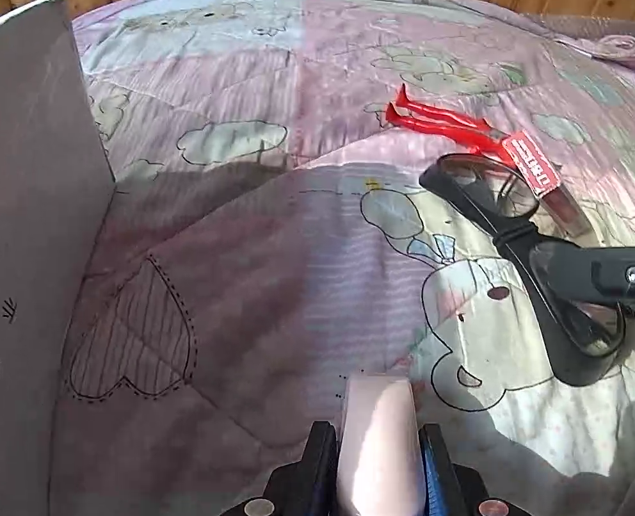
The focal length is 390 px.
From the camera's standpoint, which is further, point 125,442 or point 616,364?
point 616,364

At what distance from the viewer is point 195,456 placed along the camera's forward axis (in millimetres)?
121

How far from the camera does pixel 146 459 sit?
119 mm

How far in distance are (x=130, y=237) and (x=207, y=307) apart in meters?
0.063

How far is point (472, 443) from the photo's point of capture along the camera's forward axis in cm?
12.6

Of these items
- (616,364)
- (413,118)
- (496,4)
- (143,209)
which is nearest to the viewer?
(616,364)

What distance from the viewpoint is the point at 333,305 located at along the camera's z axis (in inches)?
6.34

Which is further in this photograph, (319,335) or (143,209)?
(143,209)

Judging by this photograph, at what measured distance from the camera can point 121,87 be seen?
0.286m

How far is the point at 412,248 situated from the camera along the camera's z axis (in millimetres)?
183

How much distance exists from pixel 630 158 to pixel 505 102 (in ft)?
0.444

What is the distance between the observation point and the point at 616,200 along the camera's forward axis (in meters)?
0.228

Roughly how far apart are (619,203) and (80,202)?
337 mm

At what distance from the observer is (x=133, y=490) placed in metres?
0.112

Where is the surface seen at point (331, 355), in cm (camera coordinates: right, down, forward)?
(0.5, 3.7, 14.7)

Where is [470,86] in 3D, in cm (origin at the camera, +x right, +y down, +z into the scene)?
(12.4, -15.3, 29.9)

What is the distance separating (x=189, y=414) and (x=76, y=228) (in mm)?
101
